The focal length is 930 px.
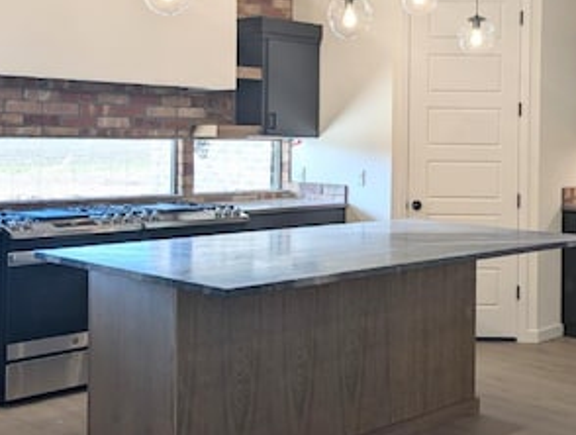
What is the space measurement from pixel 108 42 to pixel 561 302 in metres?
3.50

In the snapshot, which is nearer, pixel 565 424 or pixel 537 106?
pixel 565 424

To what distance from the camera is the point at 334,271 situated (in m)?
3.32

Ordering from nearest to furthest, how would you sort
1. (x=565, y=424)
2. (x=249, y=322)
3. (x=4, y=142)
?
1. (x=249, y=322)
2. (x=565, y=424)
3. (x=4, y=142)

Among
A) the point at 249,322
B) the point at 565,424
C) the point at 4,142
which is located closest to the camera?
the point at 249,322

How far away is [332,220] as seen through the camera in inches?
248

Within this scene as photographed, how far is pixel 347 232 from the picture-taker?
4552 millimetres

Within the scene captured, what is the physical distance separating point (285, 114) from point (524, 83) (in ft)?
5.32

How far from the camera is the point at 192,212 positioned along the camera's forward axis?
5.53 m

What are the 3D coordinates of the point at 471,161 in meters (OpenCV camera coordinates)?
(1.23, -0.37, 6.16)

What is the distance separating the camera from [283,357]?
3.80 m

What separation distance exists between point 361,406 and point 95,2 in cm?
270

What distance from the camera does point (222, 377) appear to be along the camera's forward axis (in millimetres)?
3598

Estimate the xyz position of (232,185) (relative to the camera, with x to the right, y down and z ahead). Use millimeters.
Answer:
(-389, -233, 6656)

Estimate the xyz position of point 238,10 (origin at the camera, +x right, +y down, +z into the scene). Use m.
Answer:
(-0.34, -1.43, 6.39)

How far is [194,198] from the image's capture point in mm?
6319

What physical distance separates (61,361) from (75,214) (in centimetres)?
77

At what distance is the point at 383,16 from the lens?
611 centimetres

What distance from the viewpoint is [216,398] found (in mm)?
3585

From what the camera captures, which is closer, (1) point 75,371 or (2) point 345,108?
(1) point 75,371

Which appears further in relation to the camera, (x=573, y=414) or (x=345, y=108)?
(x=345, y=108)

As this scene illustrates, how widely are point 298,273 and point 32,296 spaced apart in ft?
6.97

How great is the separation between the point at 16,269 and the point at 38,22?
4.27ft
